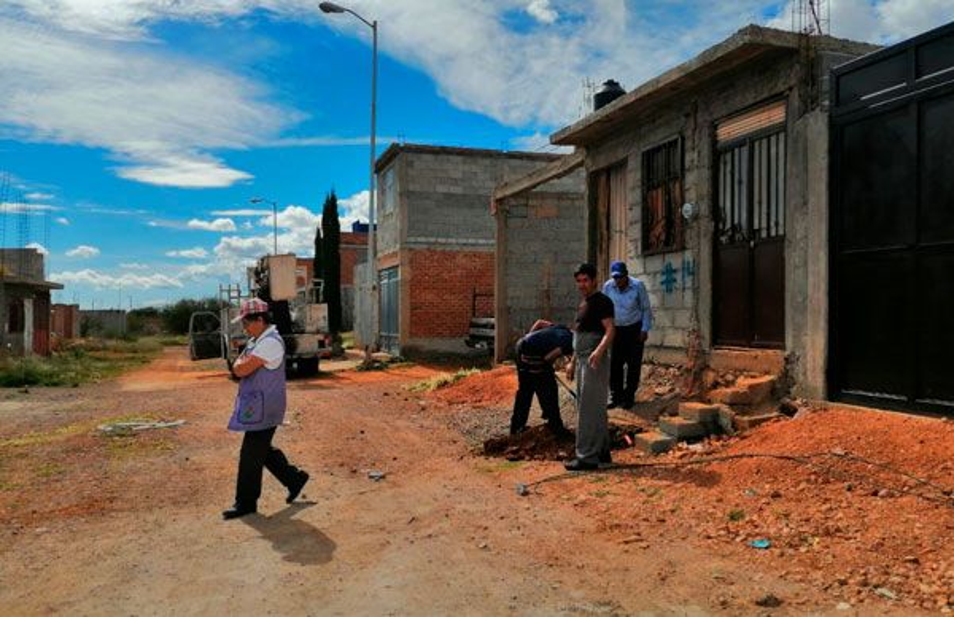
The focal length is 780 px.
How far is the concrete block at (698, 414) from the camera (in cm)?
780.9
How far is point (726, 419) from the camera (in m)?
7.68
